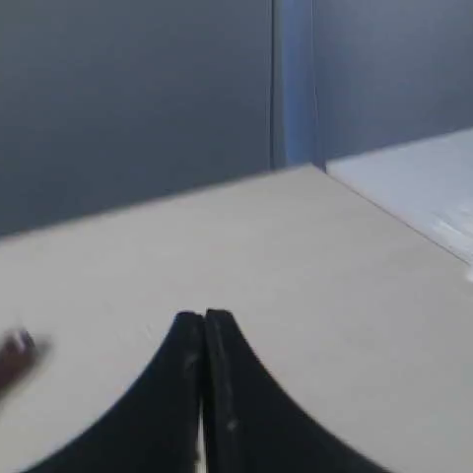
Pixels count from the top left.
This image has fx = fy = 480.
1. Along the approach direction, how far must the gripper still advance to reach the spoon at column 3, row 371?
About 27.2 centimetres.
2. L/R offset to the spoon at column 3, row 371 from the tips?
18.3 centimetres left.
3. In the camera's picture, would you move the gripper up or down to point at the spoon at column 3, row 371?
Down.
